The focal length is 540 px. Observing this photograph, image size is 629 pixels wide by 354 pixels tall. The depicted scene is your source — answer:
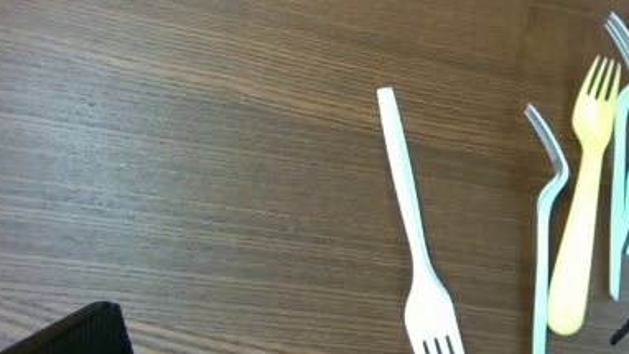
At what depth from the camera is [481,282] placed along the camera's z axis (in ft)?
0.938

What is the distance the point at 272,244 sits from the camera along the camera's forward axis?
0.288 metres

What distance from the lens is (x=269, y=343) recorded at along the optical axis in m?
0.281

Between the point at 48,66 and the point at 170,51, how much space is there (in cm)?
6.3

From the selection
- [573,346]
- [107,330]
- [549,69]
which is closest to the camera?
[107,330]

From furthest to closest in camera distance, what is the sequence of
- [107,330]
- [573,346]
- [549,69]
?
[549,69] > [573,346] > [107,330]

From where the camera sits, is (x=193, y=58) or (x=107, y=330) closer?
(x=107, y=330)

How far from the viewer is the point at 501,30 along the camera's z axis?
0.309m

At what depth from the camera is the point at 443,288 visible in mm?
280

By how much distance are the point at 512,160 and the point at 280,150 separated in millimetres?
132

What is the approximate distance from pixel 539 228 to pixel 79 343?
252 mm

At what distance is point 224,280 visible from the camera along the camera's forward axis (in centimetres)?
28.5

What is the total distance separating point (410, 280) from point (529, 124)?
0.114 m

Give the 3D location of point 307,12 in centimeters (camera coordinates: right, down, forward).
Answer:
(-0.4, -9.6, 30.8)

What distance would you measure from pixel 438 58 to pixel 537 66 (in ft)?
0.202

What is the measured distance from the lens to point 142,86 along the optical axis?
11.82 inches

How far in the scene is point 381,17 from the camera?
1.013 ft

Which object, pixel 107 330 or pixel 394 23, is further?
pixel 394 23

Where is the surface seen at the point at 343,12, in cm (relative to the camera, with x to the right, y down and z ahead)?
(1.7, -9.7, 30.9)

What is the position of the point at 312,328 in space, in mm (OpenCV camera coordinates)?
(0, 77, 282)

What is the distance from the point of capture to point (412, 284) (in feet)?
0.933

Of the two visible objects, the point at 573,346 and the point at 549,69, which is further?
the point at 549,69

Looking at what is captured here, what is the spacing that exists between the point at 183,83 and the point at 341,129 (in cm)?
9.0
